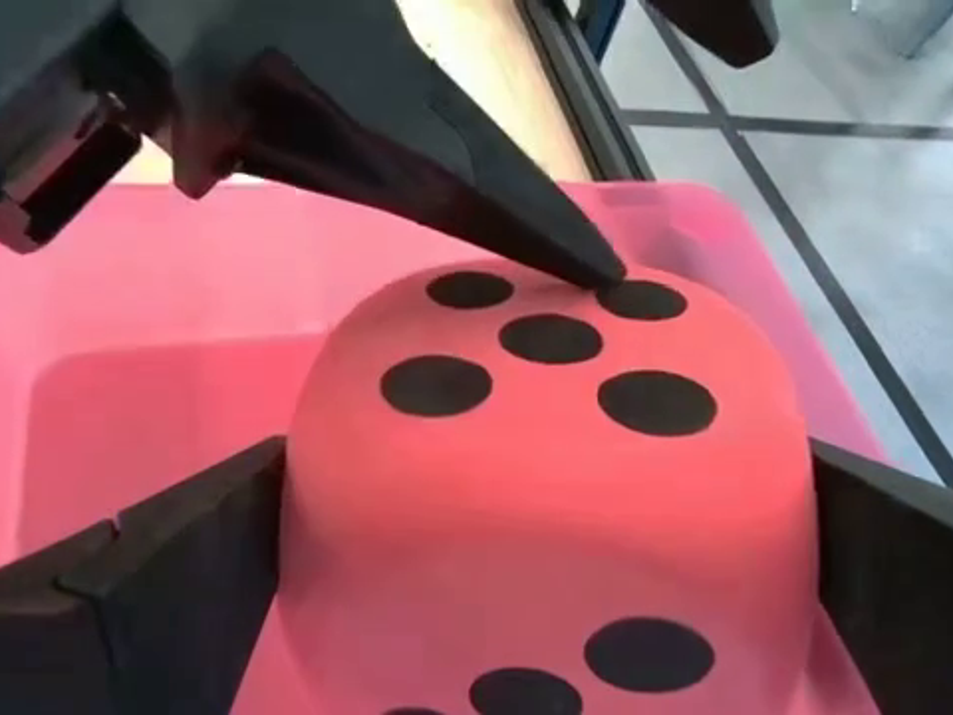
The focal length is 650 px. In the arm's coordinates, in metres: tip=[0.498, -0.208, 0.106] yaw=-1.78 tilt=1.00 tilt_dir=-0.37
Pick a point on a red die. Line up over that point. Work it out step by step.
Red die: pixel (546, 457)
Where the gripper would land: (544, 466)
Gap right in the picture ≈ -0.008 m
Gap up in the picture ≈ -0.011 m
Picture right, in the arm's axes = (cos(yaw), sin(yaw)) = (cos(-1.78), sin(-1.78)) = (-0.208, -0.978)
Picture up, in the arm's axes = (-sin(yaw), cos(yaw)) = (0.978, -0.208)
Move = gap right * picture right + gap up * picture up = -0.008 * (-0.208, -0.978) + (-0.011) * (0.978, -0.208) = (-0.009, 0.010) m
Goal = tip + move = (0.498, -0.208) + (-0.009, 0.010) = (0.489, -0.198) m
Length of the move = sqrt((-0.009)^2 + 0.010^2) = 0.013 m
Already lined up (within 0.02 m)? 0.013 < 0.02, so yes
